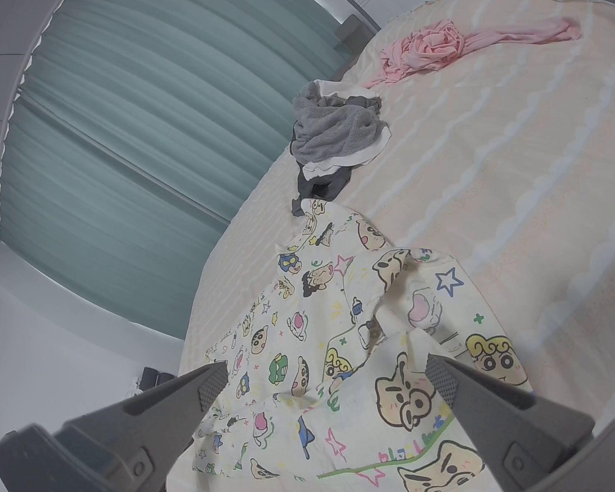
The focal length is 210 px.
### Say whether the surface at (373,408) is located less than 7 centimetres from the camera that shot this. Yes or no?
no

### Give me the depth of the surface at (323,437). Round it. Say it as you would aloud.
thirteen centimetres

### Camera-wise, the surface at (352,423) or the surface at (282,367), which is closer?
the surface at (352,423)

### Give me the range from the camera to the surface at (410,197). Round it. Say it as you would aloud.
twenty-four centimetres

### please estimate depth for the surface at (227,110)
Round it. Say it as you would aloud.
one hundred twenty-six centimetres

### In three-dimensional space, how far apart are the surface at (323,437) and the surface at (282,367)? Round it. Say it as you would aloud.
fifteen centimetres

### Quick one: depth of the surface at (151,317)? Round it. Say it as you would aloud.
one hundred eighty-eight centimetres

